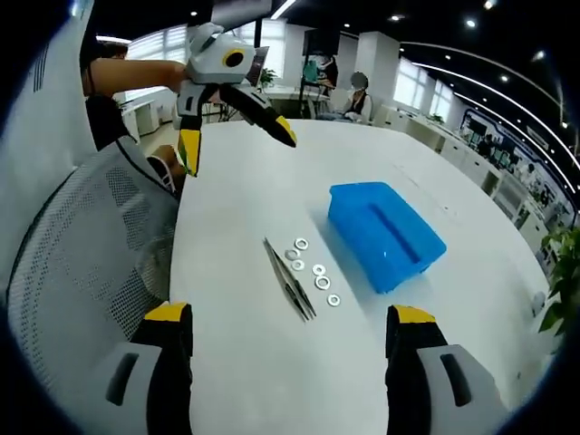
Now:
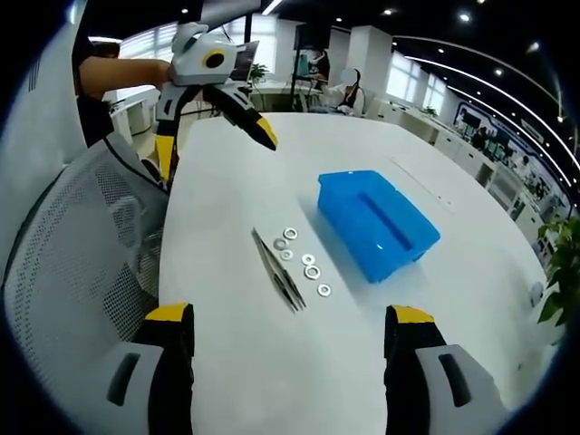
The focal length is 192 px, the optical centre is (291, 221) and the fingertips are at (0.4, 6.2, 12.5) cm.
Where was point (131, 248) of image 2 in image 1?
[139, 252]
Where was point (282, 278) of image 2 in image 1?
[294, 288]
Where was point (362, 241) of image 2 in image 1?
[371, 252]
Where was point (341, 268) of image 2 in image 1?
[350, 279]
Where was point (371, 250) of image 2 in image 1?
[379, 262]
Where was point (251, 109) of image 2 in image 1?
[269, 107]
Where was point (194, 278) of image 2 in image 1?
[204, 286]
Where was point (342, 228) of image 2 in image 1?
[352, 239]
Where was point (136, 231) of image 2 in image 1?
[145, 234]
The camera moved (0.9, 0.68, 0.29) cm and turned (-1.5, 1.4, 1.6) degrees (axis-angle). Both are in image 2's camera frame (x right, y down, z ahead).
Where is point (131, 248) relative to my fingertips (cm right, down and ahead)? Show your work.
Match in image 1: (139, 252)
Lens distortion: too large to triangulate
Depth: about 20.1 cm
Right of the camera: about -22.7 cm
Down from the camera: about 3.8 cm
Offset = (right, down, depth) - fingertips = (-22.7, 3.8, 20.1) - (0.4, 6.2, 12.5) = (-23.1, -2.4, 7.6) cm
Would the fingertips close on that exact spot? no
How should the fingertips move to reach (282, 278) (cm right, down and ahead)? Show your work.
Match in image 1: (294, 288)
Lens distortion: small
Without the rotation = (294, 288) rotated by (1.5, -1.4, -1.6) degrees = (291, 282)
Disparity in x = 291 - 282 = 9 px, too small to triangulate
Depth: about 20.9 cm
Right of the camera: about -1.0 cm
Down from the camera: about 6.4 cm
Offset = (right, down, depth) - fingertips = (-1.0, 6.4, 20.9) - (0.4, 6.2, 12.5) = (-1.4, 0.2, 8.4) cm
Would the fingertips close on that exact spot? no
